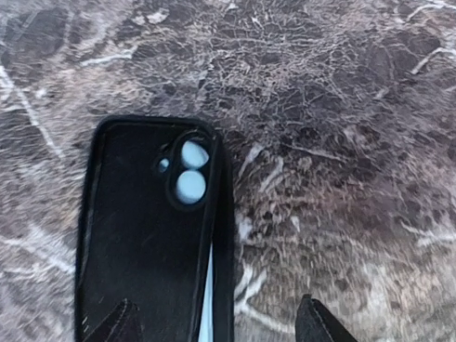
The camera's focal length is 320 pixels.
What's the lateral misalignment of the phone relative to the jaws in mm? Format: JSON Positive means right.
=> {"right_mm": -32}
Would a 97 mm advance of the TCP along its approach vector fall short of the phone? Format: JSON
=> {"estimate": false}
